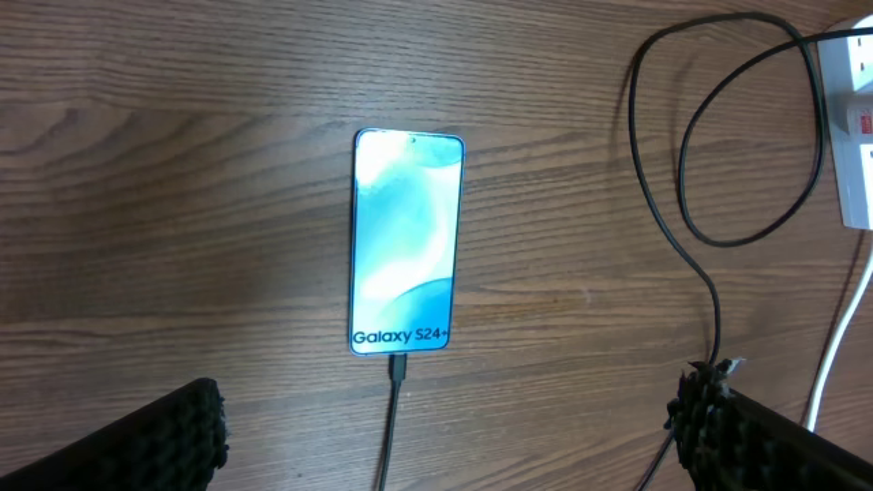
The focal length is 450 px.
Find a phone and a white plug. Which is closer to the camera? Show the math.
Phone: at (407, 162), depth ≈ 29.9 cm
White plug: at (843, 53), depth ≈ 38.5 cm
Depths: 29.9 < 38.5
Answer: phone
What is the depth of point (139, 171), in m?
0.260
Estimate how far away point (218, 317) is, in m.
0.290
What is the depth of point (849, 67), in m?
0.385
